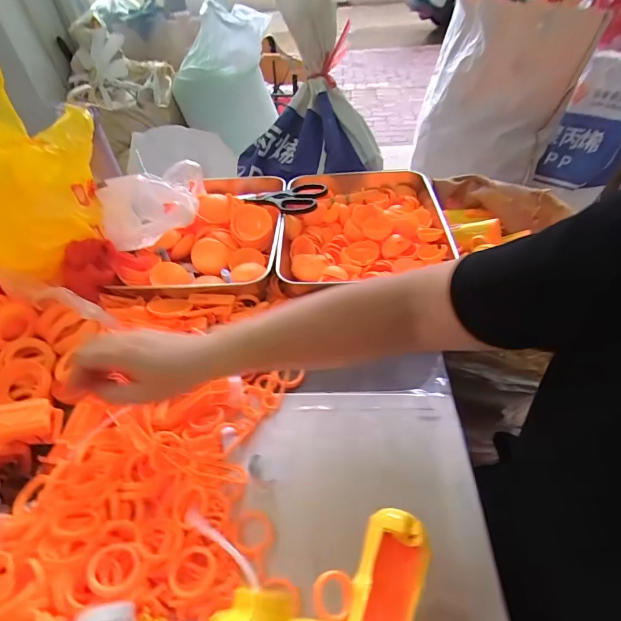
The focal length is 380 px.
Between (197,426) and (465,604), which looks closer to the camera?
(465,604)

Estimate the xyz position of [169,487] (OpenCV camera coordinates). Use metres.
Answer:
(-0.127, 0.159, 0.341)

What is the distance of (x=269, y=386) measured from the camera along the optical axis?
1.416 feet

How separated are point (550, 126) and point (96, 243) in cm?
149.8

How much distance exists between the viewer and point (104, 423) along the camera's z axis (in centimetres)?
37.8

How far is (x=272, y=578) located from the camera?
29.9cm

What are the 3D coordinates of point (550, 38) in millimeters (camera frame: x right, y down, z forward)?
(733, -828, 1159)

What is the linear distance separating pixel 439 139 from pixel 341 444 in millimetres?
1282

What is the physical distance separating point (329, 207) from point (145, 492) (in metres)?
0.459

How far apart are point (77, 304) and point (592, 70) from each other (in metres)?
1.916

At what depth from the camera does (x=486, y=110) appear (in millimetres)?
1281

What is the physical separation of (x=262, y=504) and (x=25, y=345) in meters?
0.349

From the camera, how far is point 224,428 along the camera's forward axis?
381 millimetres

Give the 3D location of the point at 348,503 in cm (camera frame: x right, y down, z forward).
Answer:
(3.4, 17.0, 33.6)

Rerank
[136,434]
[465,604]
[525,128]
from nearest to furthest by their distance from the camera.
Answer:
[465,604], [136,434], [525,128]

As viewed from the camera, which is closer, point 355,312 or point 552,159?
point 355,312

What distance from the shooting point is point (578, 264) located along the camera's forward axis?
0.275 m

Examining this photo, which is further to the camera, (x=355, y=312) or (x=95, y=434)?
(x=95, y=434)

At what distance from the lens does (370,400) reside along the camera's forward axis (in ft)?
1.361

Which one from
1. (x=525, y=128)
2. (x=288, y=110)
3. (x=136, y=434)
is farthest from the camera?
(x=525, y=128)

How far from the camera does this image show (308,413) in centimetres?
40.7

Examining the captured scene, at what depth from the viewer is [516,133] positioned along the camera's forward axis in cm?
130.7

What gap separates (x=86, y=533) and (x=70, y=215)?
339 millimetres
